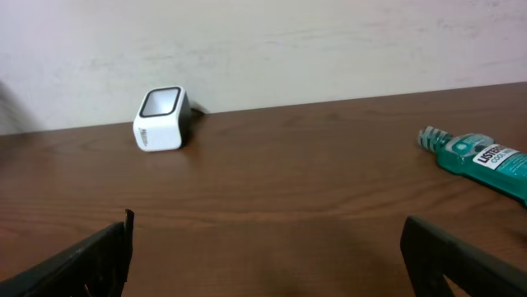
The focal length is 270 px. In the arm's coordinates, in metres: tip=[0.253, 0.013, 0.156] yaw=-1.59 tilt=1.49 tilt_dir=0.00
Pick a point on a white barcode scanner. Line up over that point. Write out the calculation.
White barcode scanner: at (161, 123)
Going straight down, the gripper lands: below the picture
Offset right in the picture ≈ -0.196 m
Offset up in the picture ≈ 0.365 m
Picture right, in the arm's axes = (cos(yaw), sin(yaw)) = (cos(-1.59), sin(-1.59)) = (-0.019, -1.000)
Picture up, in the arm's axes = (-sin(yaw), cos(yaw)) = (1.000, -0.019)
Move = offset right × picture right + offset up × picture up = -0.196 × (-0.019, -1.000) + 0.365 × (1.000, -0.019) = (0.369, 0.189) m
Goal = tip + move = (0.253, 0.013) + (0.369, 0.189) = (0.622, 0.202) m
Distance to move = √(0.369² + 0.189²) = 0.415 m
Already lined up (within 0.02 m)? 0.415 ≥ 0.02, so no
